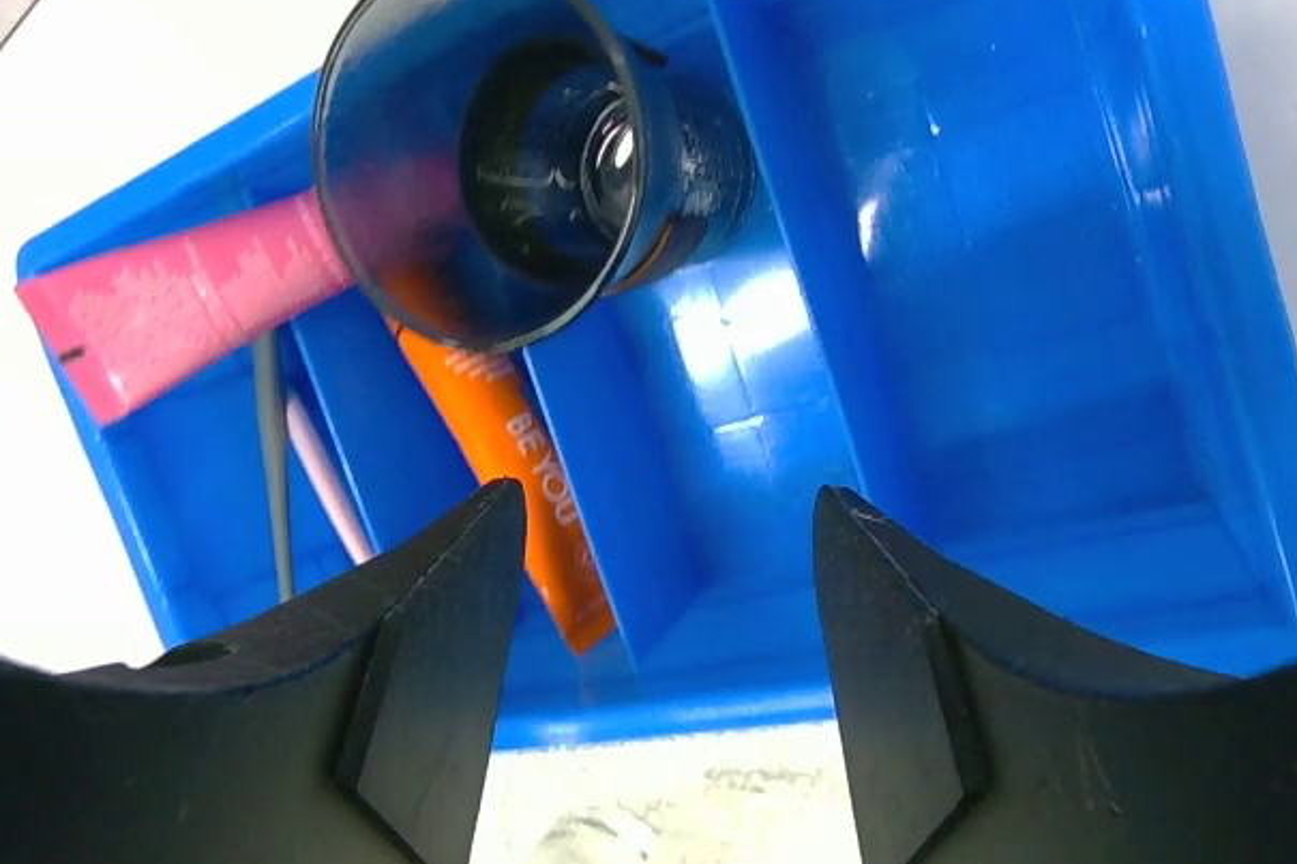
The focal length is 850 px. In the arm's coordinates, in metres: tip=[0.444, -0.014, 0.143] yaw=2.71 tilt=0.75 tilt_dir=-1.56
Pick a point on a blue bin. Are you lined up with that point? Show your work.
Blue bin: pixel (993, 314)
Spot straight below the gripper: (825, 377)
Offset right in the image ≈ 0.049 m
Offset up in the image ≈ 0.023 m
Image right, in the arm's axes = (cos(yaw), sin(yaw)) = (cos(2.71), sin(2.71)) = (-0.908, 0.418)
Image up, in the arm's axes = (-sin(yaw), cos(yaw)) = (-0.418, -0.908)
Move = offset right × image right + offset up × image up = 0.049 × (-0.908, 0.418) + 0.023 × (-0.418, -0.908) = (-0.054, 0.000) m
Goal = tip + move = (0.444, -0.014) + (-0.054, 0.000) = (0.390, -0.014) m
Distance to move = √((-0.054)² + 0.000²) = 0.054 m
Lined up (within 0.02 m)? 0.054 ≥ 0.02, so no
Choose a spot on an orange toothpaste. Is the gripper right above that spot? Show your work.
Orange toothpaste: pixel (498, 429)
Spot straight below the gripper: (825, 377)
Offset right in the image ≈ -0.107 m
Offset up in the image ≈ -0.021 m
Image right, in the arm's axes = (cos(yaw), sin(yaw)) = (cos(2.71), sin(2.71)) = (-0.908, 0.418)
Image up, in the arm's axes = (-sin(yaw), cos(yaw)) = (-0.418, -0.908)
Move = offset right × image right + offset up × image up = -0.107 × (-0.908, 0.418) + (-0.021) × (-0.418, -0.908) = (0.106, -0.026) m
Goal = tip + move = (0.444, -0.014) + (0.106, -0.026) = (0.550, -0.040) m
Distance to move = √(0.106² + (-0.026)²) = 0.109 m
Lined up (within 0.02 m)? 0.109 ≥ 0.02, so no
